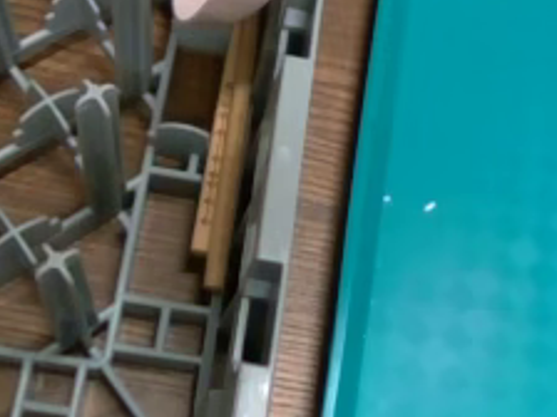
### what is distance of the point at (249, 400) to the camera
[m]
The point at (249, 400) lies at roughly 0.206 m from the camera.

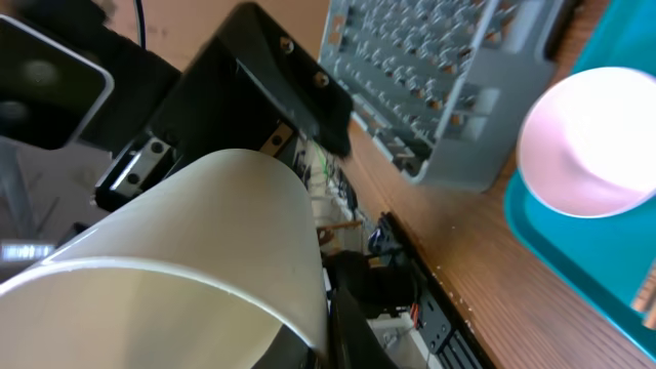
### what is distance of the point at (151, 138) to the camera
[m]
The point at (151, 138) lies at roughly 0.151 m from the camera.

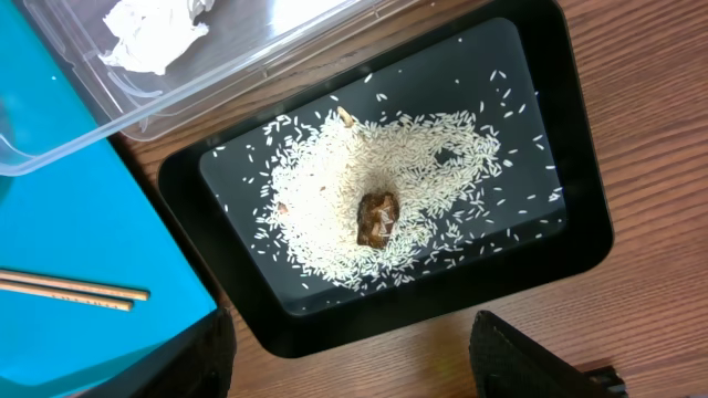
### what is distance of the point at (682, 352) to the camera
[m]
The point at (682, 352) lies at roughly 0.311 m from the camera.

